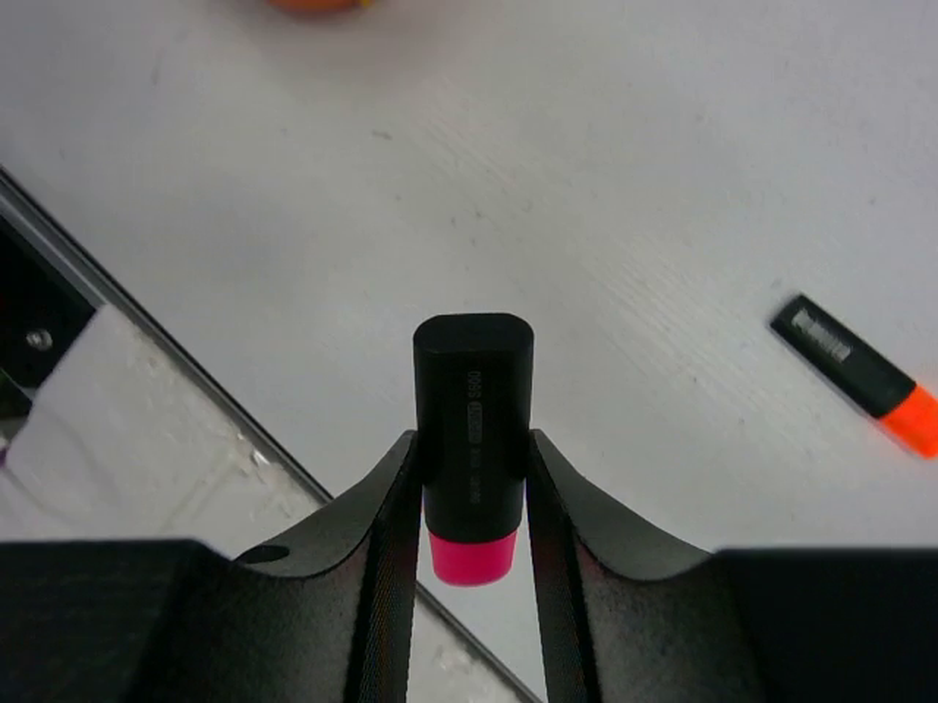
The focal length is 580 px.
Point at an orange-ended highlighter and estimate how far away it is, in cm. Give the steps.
Location: (903, 409)
Opposite edges: (847, 396), (881, 356)
Size in the image = √((881 − 847)² + (396 − 356)²) = 52 px
Real size ≈ 2.6 cm
Distance = focal length × real size ÷ size in the image = 580 × 2.6 ÷ 52 = 29.0 cm
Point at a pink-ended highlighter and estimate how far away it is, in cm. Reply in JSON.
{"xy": [474, 359], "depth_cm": 12.2}
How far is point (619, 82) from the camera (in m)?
0.324
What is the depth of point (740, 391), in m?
0.318
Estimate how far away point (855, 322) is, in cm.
30.8
